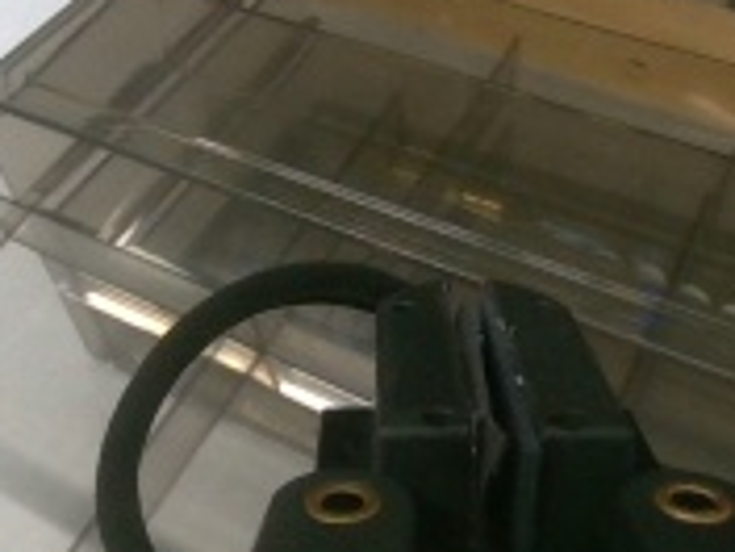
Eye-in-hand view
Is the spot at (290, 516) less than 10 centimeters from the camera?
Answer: yes
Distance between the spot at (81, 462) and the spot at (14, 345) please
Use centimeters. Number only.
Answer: 5
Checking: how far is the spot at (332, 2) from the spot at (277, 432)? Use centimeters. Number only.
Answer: 14
